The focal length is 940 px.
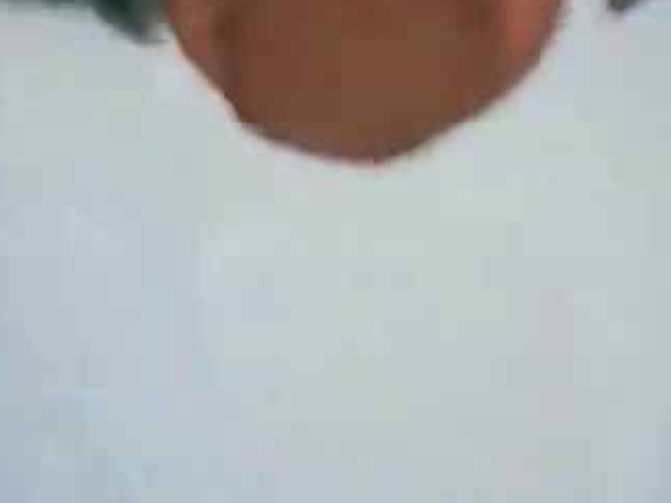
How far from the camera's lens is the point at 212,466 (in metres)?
0.221

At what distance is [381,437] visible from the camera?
0.771ft

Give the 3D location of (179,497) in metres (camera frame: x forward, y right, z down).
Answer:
(0.216, -0.036, 0.056)

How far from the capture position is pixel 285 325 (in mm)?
239

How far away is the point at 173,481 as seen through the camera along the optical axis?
0.712 feet

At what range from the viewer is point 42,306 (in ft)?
0.730

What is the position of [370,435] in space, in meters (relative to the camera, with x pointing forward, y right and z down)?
(0.235, 0.008, 0.045)

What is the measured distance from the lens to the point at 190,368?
228 millimetres

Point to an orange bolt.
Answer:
[356,3]

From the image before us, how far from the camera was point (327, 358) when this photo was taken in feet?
0.782

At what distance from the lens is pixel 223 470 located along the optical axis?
0.221 meters
